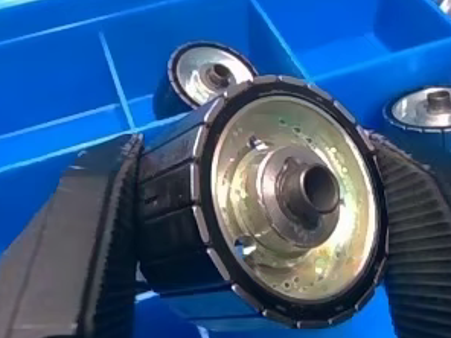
| required jaw opening for the metal roller at pixel 262,215 (centimetres) | 4 |
| the metal roller at pixel 262,215 camera range (centimetres) | 8 |
